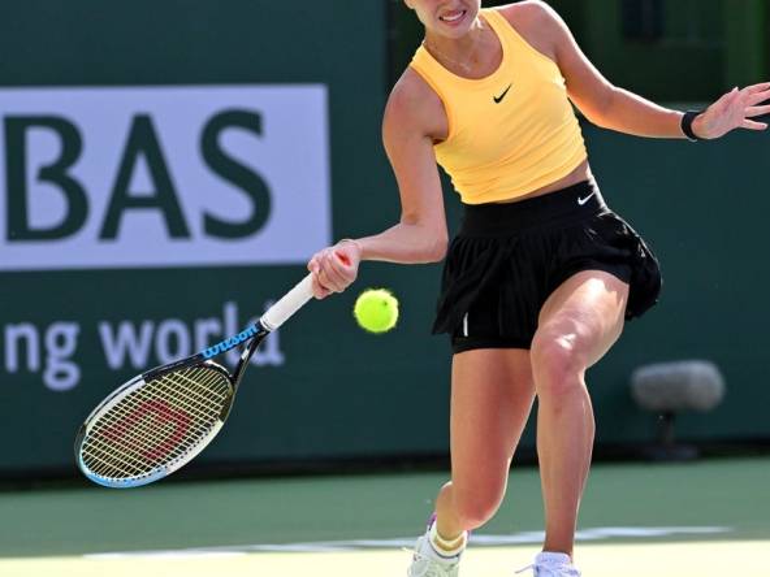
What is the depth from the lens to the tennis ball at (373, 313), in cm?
839.8
